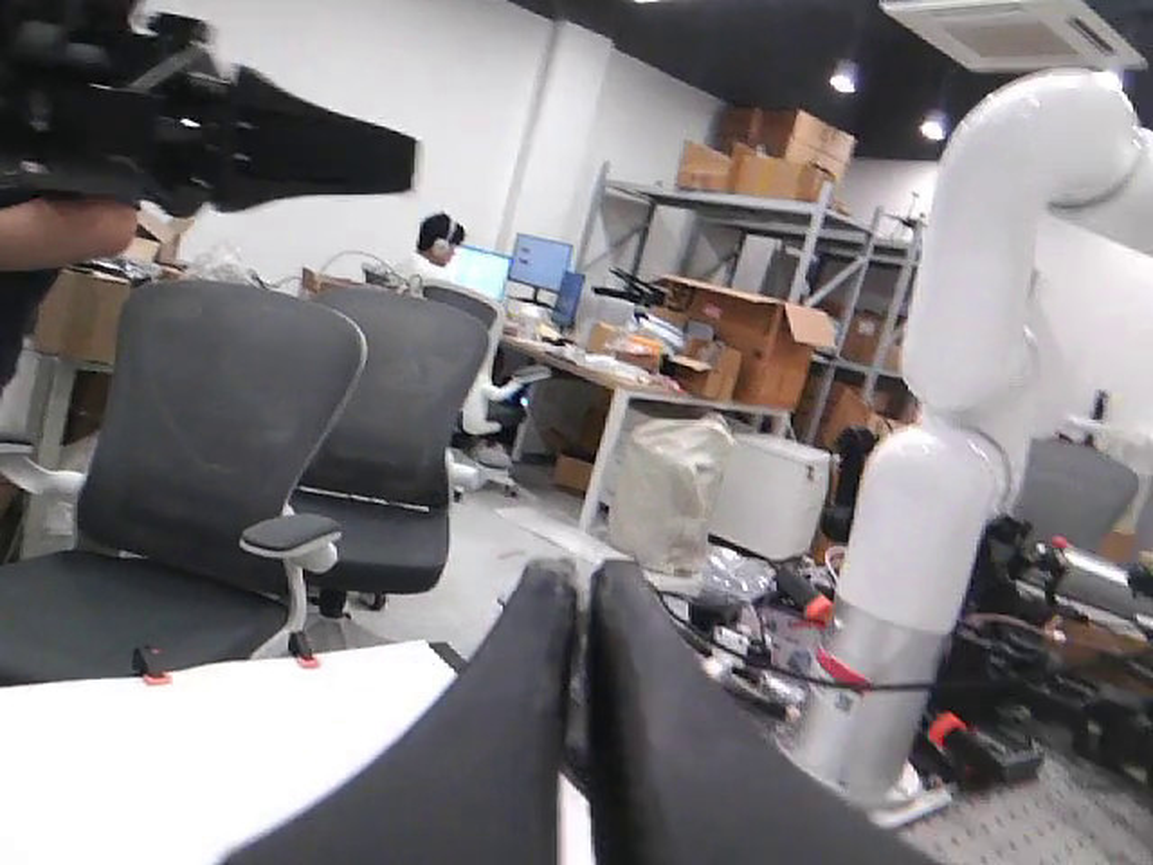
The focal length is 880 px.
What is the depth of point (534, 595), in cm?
10.6
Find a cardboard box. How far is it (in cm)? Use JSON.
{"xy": [707, 166], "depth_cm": 588.3}
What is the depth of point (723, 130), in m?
6.38
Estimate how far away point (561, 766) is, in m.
0.07
